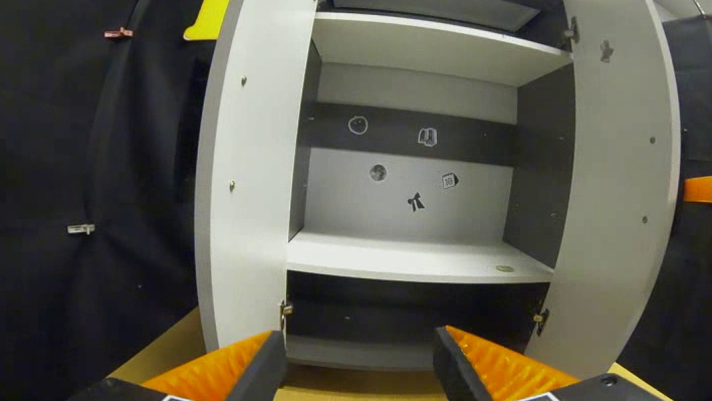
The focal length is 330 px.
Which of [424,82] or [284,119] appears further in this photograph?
[424,82]

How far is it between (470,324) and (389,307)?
20.5 cm

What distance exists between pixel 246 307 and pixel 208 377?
224 millimetres

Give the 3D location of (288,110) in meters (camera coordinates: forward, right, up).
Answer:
(0.402, -0.089, 0.135)

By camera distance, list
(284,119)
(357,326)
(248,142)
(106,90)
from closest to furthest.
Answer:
(248,142) < (284,119) < (357,326) < (106,90)

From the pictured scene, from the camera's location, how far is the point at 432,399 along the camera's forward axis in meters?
0.537

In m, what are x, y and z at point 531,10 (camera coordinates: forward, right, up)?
(0.531, 0.406, 0.488)

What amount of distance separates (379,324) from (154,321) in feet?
2.718

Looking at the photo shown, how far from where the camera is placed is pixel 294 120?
1.437 feet

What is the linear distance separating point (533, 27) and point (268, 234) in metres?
0.755

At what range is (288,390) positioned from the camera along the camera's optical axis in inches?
21.56

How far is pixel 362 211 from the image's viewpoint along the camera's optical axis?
0.763 meters

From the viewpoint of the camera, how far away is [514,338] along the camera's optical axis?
55.7 centimetres

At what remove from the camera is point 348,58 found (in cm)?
66.9

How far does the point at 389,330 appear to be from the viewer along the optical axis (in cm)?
63.6

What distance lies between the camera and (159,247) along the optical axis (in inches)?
35.34

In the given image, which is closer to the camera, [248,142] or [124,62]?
[248,142]

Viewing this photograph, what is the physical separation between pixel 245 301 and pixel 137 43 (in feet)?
3.449

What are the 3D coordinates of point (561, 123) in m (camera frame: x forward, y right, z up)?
(0.515, 0.401, 0.165)

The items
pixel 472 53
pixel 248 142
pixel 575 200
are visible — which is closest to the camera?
pixel 248 142

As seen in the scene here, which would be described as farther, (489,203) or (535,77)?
(489,203)

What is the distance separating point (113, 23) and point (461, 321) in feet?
4.737

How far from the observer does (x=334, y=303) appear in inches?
29.48
